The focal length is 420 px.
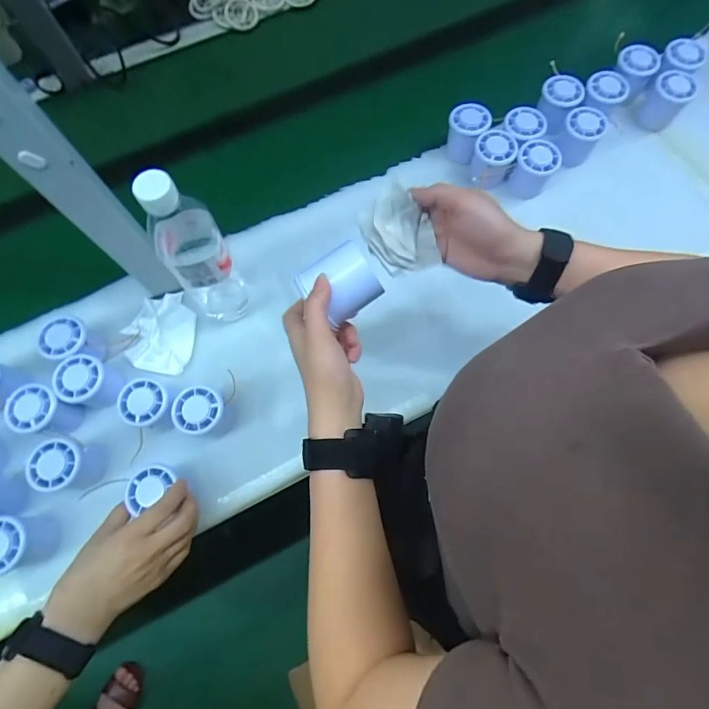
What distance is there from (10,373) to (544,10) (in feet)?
3.39

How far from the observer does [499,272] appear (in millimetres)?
341

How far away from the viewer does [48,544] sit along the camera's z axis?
0.47 meters

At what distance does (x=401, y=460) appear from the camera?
438 mm

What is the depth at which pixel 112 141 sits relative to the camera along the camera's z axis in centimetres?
75.7

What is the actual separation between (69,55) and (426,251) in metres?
0.71

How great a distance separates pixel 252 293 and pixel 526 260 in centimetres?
34.8

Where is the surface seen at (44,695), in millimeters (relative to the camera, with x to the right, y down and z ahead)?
(-254, 279, 342)

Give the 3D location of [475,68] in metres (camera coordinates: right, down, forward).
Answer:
(0.242, -0.573, 0.836)

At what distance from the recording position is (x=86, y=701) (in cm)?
102.0

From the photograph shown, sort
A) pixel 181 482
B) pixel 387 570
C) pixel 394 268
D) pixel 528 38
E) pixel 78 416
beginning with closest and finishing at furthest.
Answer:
1. pixel 387 570
2. pixel 394 268
3. pixel 181 482
4. pixel 78 416
5. pixel 528 38

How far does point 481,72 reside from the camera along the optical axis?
2.815 ft

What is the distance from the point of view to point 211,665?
3.830ft

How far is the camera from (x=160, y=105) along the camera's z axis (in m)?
0.76

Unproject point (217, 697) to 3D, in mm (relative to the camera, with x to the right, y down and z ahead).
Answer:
(-384, 964, 1174)

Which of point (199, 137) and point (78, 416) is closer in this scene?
point (78, 416)

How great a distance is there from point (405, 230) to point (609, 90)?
1.582 ft

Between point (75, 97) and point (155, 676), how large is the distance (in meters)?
1.35

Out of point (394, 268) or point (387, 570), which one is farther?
point (394, 268)

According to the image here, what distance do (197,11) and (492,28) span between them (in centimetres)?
52.4

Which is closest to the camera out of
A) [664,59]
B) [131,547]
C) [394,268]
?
[394,268]

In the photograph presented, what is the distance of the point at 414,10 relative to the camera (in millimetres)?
920

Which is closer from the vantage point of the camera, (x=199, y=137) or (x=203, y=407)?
(x=203, y=407)
